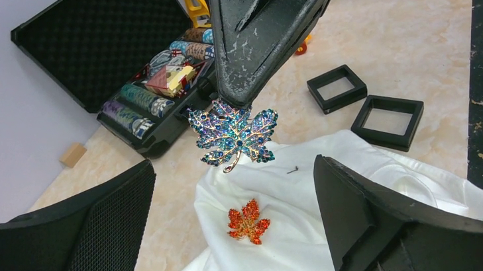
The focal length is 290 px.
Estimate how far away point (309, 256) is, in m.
0.28
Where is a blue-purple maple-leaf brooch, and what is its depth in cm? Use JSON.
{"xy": [239, 134], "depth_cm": 12.9}
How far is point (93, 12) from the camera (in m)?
0.59
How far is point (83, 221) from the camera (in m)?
0.08
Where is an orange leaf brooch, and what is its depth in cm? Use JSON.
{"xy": [250, 229], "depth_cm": 30.6}
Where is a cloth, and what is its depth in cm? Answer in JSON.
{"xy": [287, 262], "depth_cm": 28.3}
